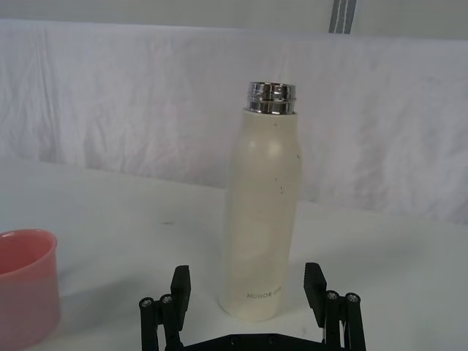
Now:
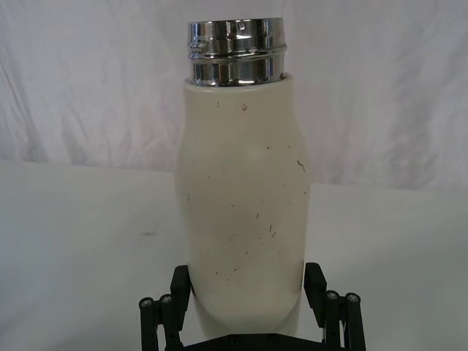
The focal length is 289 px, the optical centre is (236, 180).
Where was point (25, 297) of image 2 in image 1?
[73, 256]
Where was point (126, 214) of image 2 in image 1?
[145, 209]
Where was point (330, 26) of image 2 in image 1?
[315, 84]
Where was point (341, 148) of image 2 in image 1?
[317, 176]
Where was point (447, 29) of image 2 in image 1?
[394, 97]
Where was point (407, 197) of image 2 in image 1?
[365, 215]
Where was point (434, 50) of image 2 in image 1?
[386, 110]
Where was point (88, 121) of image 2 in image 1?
[110, 134]
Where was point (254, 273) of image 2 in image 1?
[271, 209]
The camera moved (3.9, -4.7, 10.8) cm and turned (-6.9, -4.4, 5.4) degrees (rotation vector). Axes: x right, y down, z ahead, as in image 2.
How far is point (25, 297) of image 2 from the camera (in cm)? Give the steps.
In image 1: (73, 256)
Lens distortion: small
Corrected for the turn = (73, 256) rotated by (6.9, 4.4, -5.4) degrees = (110, 231)
Parallax in x = 110 - 25 = 85 px
Pixels from centre = 110 - 236 = -126 px
Depth = (focal length × move right - pixels from centre × move ahead) / parallax = (289 × 3.9 - (-126) × 10.8) / 85 = (1127.1 - (-1360.8)) / 85 = 2487.9 / 85 = 29.3 cm
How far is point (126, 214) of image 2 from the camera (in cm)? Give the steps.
In image 1: (145, 209)
Lens distortion: small
Corrected for the turn = (145, 209) rotated by (6.9, 4.4, -5.4) degrees = (171, 181)
Parallax in x = 171 - 126 = 45 px
Pixels from centre = 171 - 236 = -65 px
Depth = (focal length × move right - pixels from centre × move ahead) / parallax = (289 × 3.9 - (-65) × 10.8) / 45 = (1127.1 - (-702)) / 45 = 1829.1 / 45 = 40.6 cm
